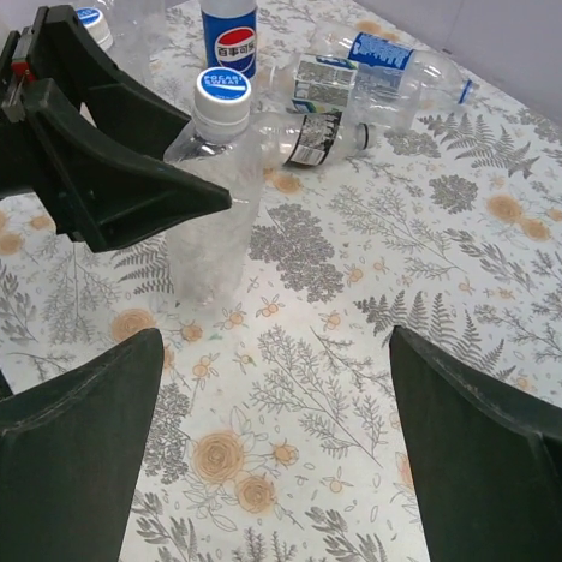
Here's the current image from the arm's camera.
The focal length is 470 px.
Input: What's the minimum gripper opening that fits around the cap at column 222, row 93?
Output: 0.029 meters
Input: What's the z-distance of the bottle at column 227, row 6 from the camera?
Output: 0.479 meters
Input: How far from the camera would you say the cap at column 222, row 93 is?
Output: 0.241 meters
